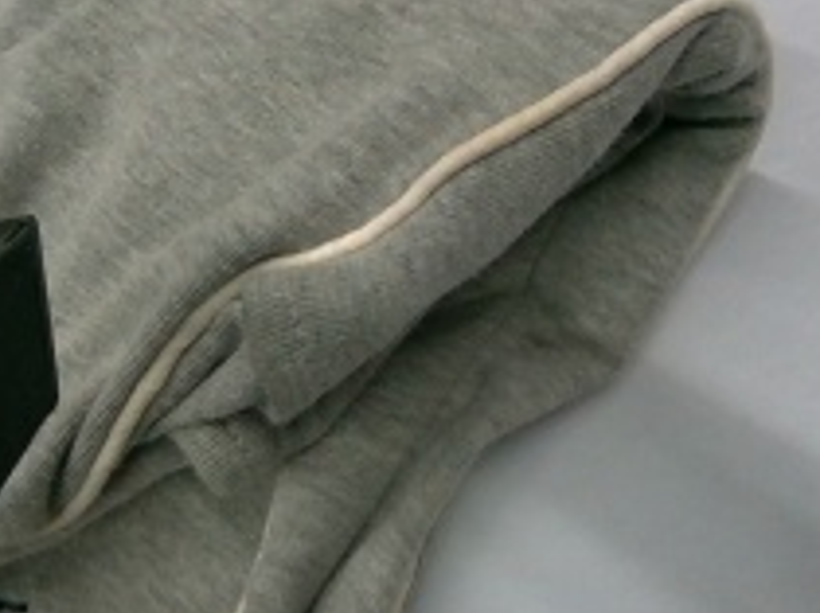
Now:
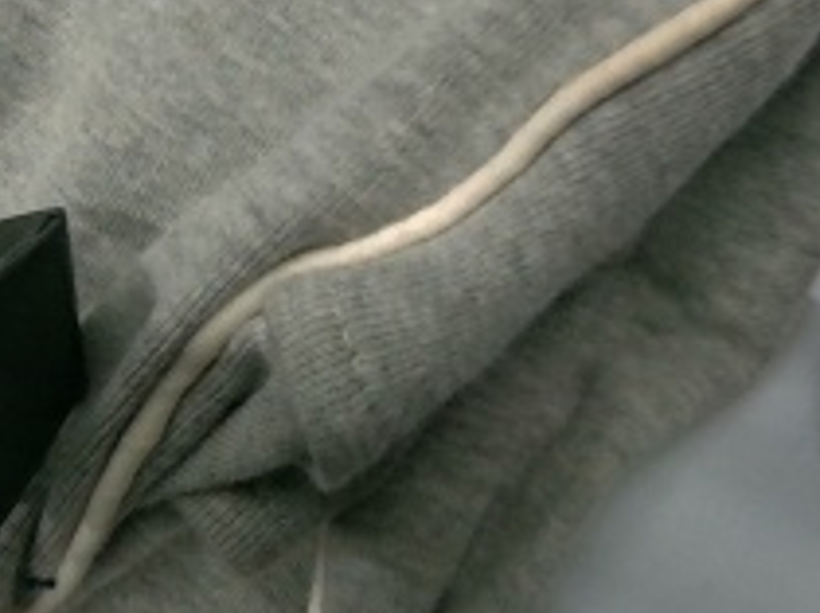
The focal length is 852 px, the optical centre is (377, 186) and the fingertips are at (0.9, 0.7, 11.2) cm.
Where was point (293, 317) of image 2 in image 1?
[259, 298]
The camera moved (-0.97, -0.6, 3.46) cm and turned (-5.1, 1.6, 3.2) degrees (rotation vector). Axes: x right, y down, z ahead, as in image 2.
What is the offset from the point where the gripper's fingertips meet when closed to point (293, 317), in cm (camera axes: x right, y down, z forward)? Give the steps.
Match in image 1: (259, 298)
Lens distortion: small
Without the rotation = (259, 298) rotated by (5.1, -1.6, -3.2) degrees = (240, 229)
Disparity in y = 229 − 317 = -88 px
Pixels from centre = 229 − 186 = 43 px
Depth = (focal length × move down − pixels from centre × move ahead) / disparity = (852 × (-0.6) − 43 × 3.46) / (-88) = (-511.2 − 148.78) / (-88) = -659.98 / (-88) = 7.5 cm
Right of the camera = (x − centre x) × depth / focal length = (293 − 377) × 7.5 / 852 = -0.7 cm
Down from the camera = (y − centre y) × depth / focal length = (317 − 186) × 7.5 / 852 = 1.2 cm
From the fingertips = (right, down, depth) − fingertips = (-0.7, 1.2, 7.5) − (0.9, 0.7, 11.2) = (-1.6, 0.5, -3.7) cm
Is that point where the fingertips would close? maybe
